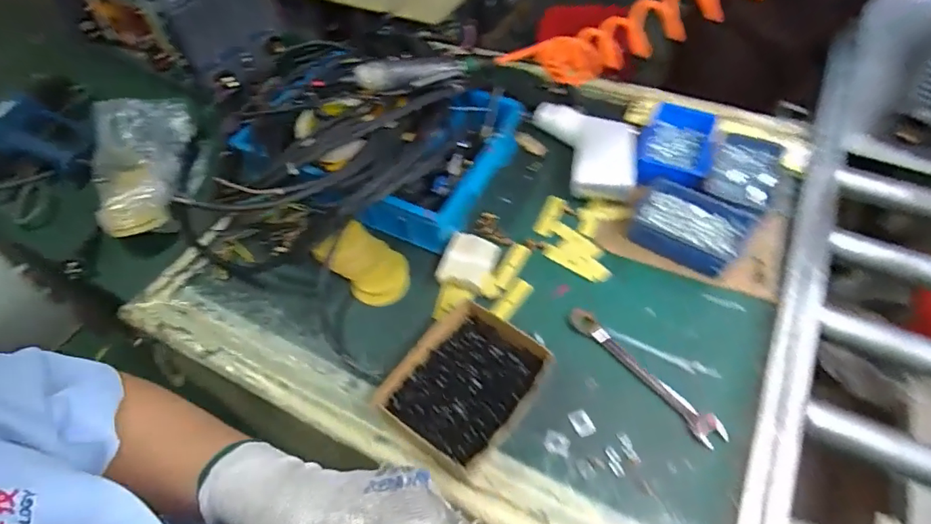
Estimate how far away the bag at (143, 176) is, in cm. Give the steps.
Opposite edges: (133, 97), (133, 235)
Actual size across the line of sight ≈ 21.6 cm
Apparent size = 235 − 97 = 138 px
Focal length ≈ 500 px
Distance from the camera = focal length × actual size ÷ apparent size = 500 × 21.6 ÷ 138 = 78.3 cm
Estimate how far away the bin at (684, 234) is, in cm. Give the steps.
Opposite edges: (635, 205), (742, 250)
Actual size across the line of sight ≈ 16.1 cm
Apparent size = √((742 − 635)² + (250 − 205)²) = 116 px
Distance from the camera = focal length × actual size ÷ apparent size = 500 × 16.1 ÷ 116 = 69.4 cm
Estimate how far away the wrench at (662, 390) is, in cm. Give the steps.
Opposite edges: (577, 309), (724, 441)
Actual size across the line of sight ≈ 23.5 cm
Apparent size = √((724 − 577)² + (441 − 309)²) = 198 px
Distance from the camera = focal length × actual size ÷ apparent size = 500 × 23.5 ÷ 198 = 59.3 cm
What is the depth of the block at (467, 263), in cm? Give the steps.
Opposite edges: (480, 237), (458, 286)
Actual size across the line of sight ≈ 7.4 cm
Apparent size = √((480 − 458)² + (286 − 237)²) = 54 px
Distance from the camera = focal length × actual size ÷ apparent size = 500 × 7.4 ÷ 54 = 68.5 cm
